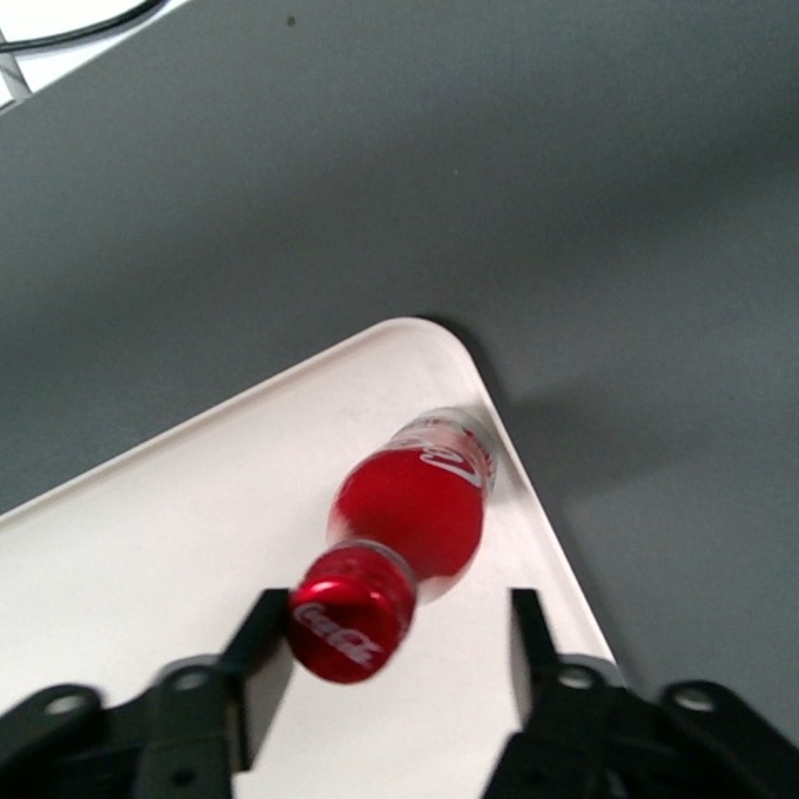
(1) 5.2 cm of clearance, enough for the red cap?
Solution: Yes
(2) Looking at this photo, what's the depth of the bottle? Use cm. A rough figure will do. Number only.
Solution: 18
(3) Which is further into the scene, the tray or the red cap?
Solution: tray
(4) Please determine how far apart the tray at x=130, y=570 and the bottle at x=408, y=508 are. Use cm. A rough figure will do. Number only.
Solution: 24
